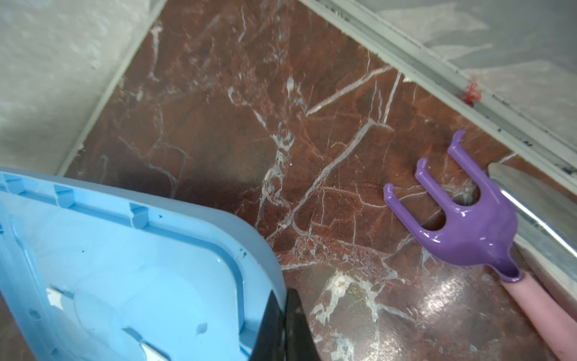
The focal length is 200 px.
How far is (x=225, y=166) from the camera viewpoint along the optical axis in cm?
21.6

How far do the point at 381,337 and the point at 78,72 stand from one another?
0.425 metres

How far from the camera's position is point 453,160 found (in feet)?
0.562

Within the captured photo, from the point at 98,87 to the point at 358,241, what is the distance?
35.9 centimetres

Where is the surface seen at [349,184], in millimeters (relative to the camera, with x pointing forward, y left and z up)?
(190, -64, -3)

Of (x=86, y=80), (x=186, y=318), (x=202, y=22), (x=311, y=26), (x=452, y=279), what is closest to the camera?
(x=186, y=318)

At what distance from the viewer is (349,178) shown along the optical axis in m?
0.190

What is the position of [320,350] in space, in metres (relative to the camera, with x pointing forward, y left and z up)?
(0.194, -0.038, -0.151)

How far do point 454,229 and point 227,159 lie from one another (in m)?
0.212

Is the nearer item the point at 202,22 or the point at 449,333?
the point at 449,333

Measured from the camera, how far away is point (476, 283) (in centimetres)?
16.9

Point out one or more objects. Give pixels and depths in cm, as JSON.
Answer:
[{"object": "blue lid", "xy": [125, 265], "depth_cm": 12.8}, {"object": "purple rake", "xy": [461, 218], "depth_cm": 16.3}]

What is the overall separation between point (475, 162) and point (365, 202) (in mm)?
91

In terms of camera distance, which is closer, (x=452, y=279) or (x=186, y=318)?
(x=186, y=318)

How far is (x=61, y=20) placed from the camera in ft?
0.683

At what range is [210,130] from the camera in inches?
8.65

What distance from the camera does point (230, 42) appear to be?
21.6cm

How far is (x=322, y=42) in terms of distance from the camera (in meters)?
0.196
